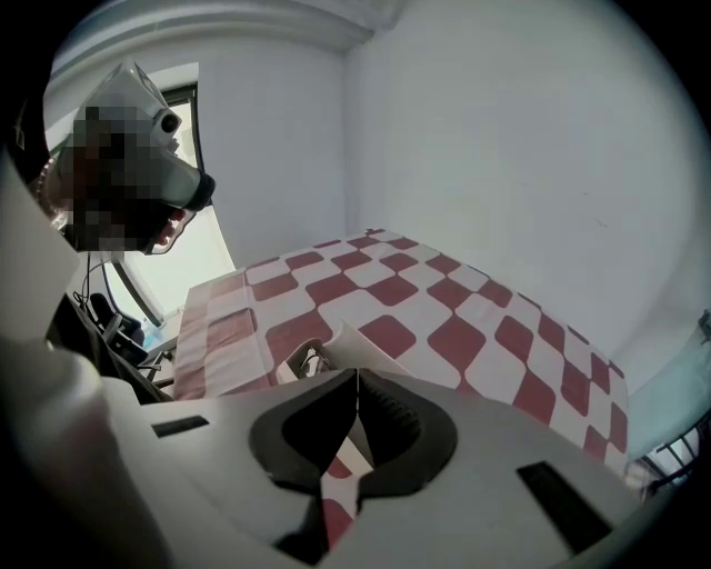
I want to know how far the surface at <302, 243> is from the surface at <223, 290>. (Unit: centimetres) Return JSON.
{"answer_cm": 114.4}

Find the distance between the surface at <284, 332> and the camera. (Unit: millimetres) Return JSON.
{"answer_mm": 222}

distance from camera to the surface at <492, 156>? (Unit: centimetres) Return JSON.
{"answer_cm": 53.3}

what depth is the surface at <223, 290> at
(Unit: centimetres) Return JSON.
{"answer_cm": 29.5}

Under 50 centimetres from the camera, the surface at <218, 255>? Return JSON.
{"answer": false}

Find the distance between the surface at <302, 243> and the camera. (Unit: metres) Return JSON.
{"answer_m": 1.368}

